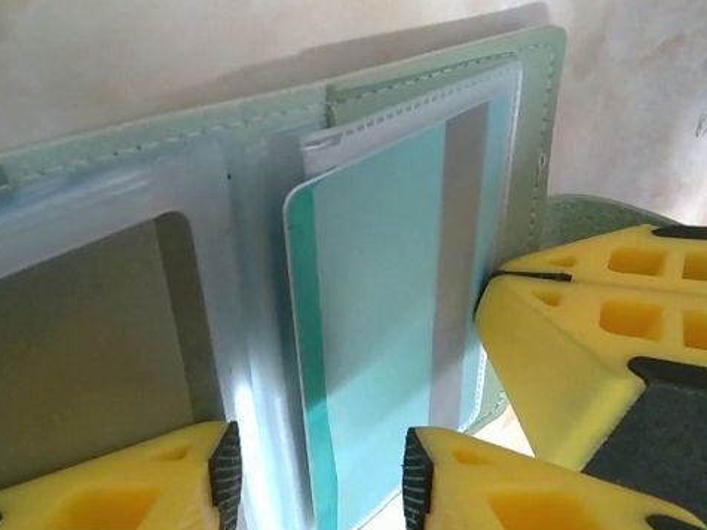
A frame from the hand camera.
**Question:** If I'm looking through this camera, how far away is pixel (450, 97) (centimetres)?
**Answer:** 10.2 centimeters

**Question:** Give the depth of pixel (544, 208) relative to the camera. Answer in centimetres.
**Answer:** 14.1 centimeters

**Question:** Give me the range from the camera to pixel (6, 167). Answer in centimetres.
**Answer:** 6.3 centimeters

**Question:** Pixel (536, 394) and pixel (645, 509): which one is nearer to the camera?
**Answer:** pixel (645, 509)

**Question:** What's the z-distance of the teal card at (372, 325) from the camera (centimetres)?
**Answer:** 11.0 centimeters

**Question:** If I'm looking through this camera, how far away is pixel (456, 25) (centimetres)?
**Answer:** 10.2 centimeters

